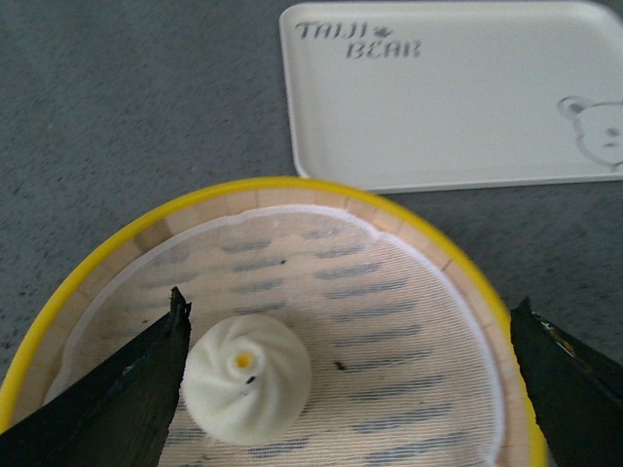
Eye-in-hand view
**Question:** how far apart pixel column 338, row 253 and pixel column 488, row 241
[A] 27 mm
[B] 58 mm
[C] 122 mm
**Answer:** [C]

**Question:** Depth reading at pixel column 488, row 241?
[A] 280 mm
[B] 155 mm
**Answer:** [A]

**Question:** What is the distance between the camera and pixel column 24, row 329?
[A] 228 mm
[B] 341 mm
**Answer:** [A]

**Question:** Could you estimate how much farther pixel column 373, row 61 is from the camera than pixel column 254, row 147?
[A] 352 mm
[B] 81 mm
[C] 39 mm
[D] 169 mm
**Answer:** [B]

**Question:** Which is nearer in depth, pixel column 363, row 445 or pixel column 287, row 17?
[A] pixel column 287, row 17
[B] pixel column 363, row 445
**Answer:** [B]

